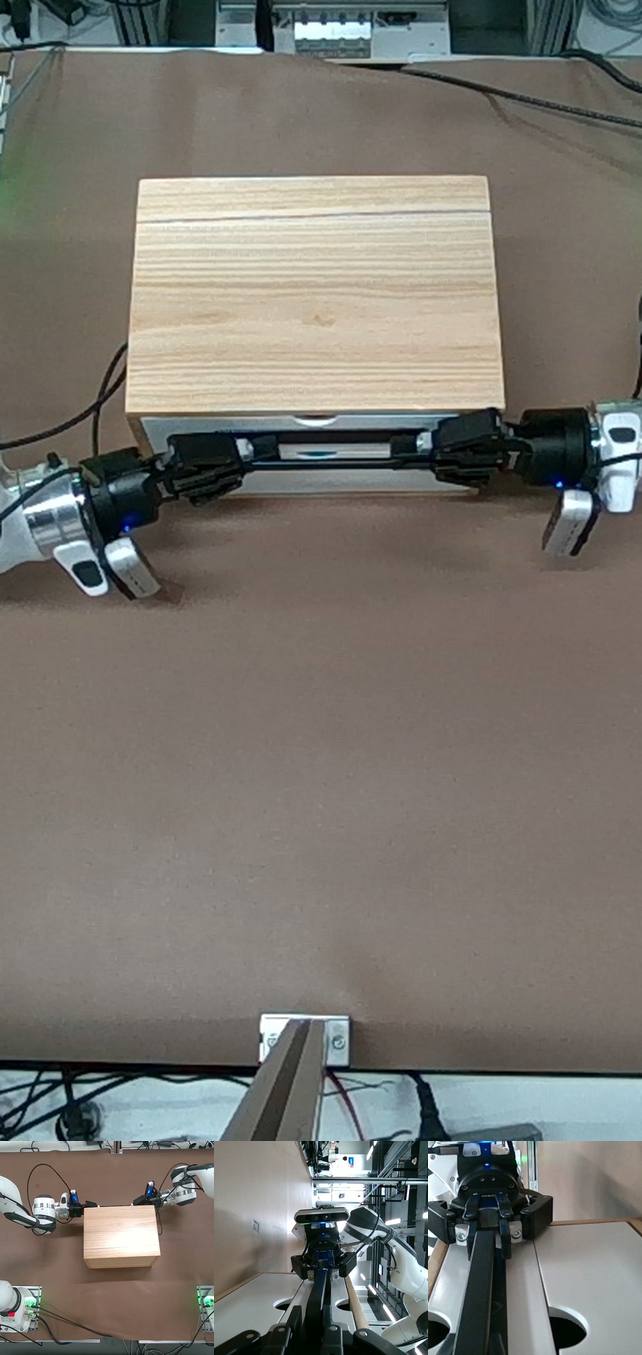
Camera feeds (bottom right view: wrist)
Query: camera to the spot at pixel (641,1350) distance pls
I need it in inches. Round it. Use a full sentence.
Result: From the viewpoint of this photo, the spot at pixel (641,1350) is 7 inches away.
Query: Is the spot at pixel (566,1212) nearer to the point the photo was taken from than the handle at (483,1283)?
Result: No.
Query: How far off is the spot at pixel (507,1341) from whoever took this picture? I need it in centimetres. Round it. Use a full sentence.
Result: The camera is separated from the spot at pixel (507,1341) by 18 centimetres.
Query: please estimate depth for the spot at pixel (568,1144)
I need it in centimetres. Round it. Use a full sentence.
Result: The depth of the spot at pixel (568,1144) is 68 centimetres.
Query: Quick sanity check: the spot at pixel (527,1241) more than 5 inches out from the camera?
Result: Yes.
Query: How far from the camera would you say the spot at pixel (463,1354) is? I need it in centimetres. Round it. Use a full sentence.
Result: The spot at pixel (463,1354) appears at a camera distance of 13 centimetres.
